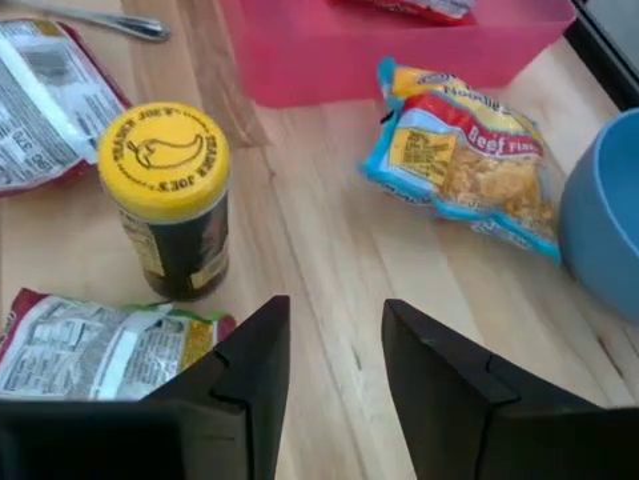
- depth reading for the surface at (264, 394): 68 mm.
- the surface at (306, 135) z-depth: 317 mm.
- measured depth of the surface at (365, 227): 291 mm.
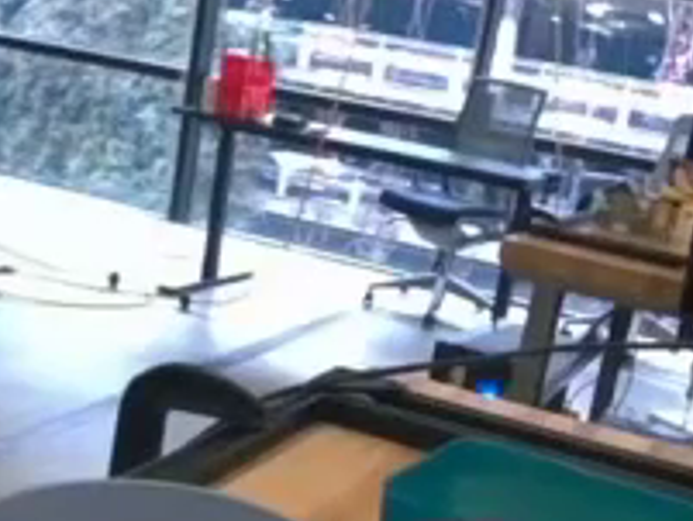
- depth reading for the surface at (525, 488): 584 mm.
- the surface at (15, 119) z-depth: 5520 mm.
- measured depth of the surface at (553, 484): 580 mm.
